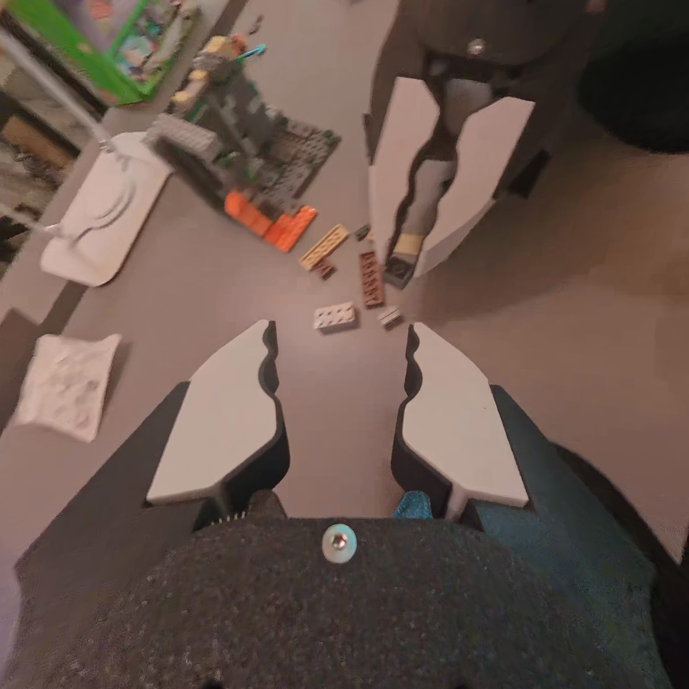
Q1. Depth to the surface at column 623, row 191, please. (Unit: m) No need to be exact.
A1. 0.20

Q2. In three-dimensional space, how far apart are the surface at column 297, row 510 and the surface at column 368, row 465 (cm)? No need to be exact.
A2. 6

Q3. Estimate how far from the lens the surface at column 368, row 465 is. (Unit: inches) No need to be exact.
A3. 8

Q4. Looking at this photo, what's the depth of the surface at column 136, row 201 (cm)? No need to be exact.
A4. 37

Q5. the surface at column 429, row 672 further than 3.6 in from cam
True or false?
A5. false

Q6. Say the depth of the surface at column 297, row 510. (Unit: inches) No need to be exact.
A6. 8

